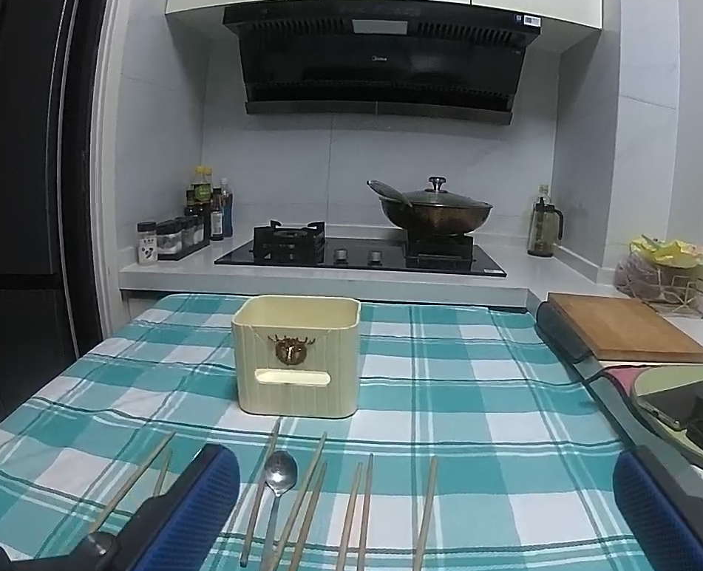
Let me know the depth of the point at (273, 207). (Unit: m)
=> Close to 1.607 metres.
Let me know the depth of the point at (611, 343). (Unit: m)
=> 0.604 metres.
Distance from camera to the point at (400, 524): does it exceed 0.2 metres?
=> yes
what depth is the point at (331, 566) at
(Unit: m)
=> It's roughly 0.333 metres from the lens.
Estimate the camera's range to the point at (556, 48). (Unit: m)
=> I'd estimate 1.282 metres.
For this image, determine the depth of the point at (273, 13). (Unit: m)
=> The depth is 1.092 metres.
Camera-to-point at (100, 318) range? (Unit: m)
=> It's roughly 1.056 metres from the lens.
